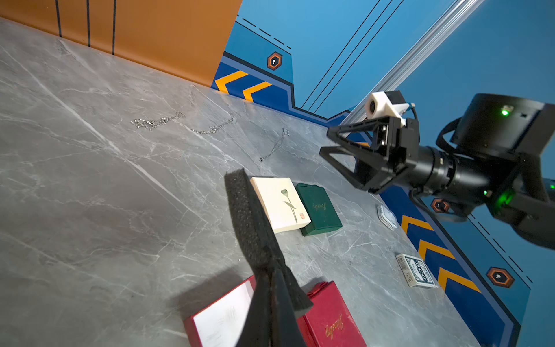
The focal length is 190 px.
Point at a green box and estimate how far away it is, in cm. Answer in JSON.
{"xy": [313, 194], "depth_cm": 38.9}
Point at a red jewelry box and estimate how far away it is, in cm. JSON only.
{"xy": [328, 328], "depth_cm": 25.6}
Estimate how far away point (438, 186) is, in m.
0.244
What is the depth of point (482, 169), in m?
0.238
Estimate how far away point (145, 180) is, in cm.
26.1
